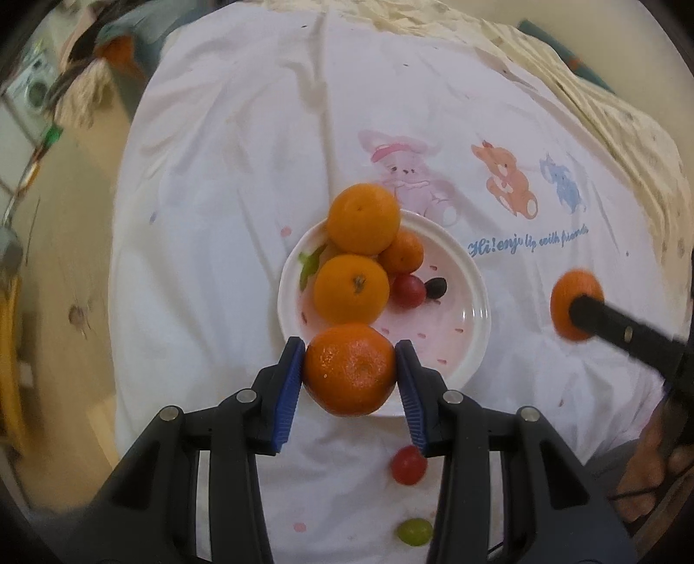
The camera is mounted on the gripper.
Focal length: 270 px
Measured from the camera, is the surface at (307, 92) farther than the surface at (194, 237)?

Yes.

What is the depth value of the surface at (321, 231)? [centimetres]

About 24.4 cm.

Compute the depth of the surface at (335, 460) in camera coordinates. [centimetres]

About 18.8 cm.

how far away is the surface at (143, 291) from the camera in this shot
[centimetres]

About 19.2 cm.

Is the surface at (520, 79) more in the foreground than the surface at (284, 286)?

No.

